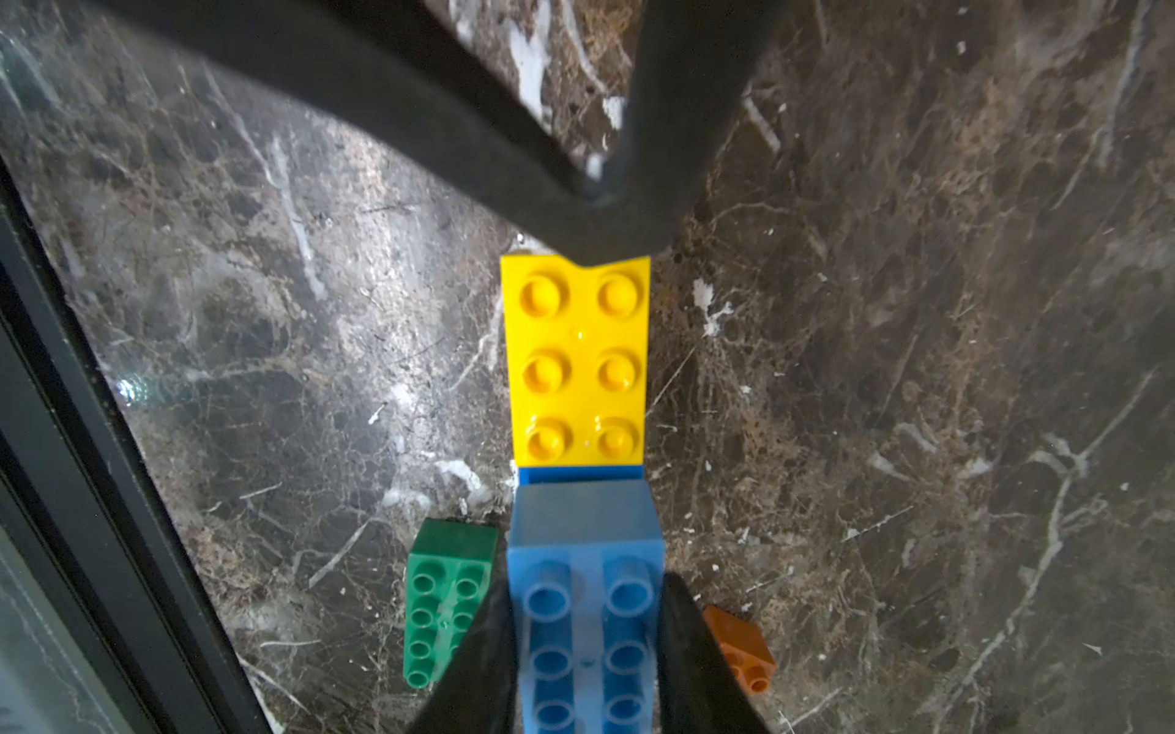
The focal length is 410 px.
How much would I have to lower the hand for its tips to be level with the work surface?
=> 0.074 m
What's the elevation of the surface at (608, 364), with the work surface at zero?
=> 0.059 m
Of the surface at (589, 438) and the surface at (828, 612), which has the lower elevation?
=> the surface at (828, 612)
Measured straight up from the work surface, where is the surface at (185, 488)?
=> 0.000 m
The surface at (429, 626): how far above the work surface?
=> 0.019 m
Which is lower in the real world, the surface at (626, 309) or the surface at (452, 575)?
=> the surface at (452, 575)
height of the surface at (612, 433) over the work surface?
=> 0.060 m
